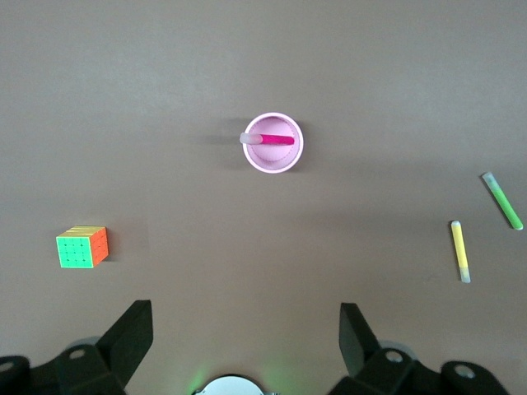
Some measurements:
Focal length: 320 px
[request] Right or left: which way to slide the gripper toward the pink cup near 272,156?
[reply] right
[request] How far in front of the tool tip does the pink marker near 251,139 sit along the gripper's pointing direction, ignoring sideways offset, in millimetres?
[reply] approx. 315 millimetres
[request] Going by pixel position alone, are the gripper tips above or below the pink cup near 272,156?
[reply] below
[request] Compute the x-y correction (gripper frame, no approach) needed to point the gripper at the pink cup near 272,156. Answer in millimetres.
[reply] right 21 millimetres, then up 105 millimetres
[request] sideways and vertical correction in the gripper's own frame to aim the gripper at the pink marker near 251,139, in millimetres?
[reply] left 11 millimetres, then up 125 millimetres
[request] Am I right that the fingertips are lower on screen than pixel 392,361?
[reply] no
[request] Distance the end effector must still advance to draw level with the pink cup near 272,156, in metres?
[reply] approx. 0.418 metres
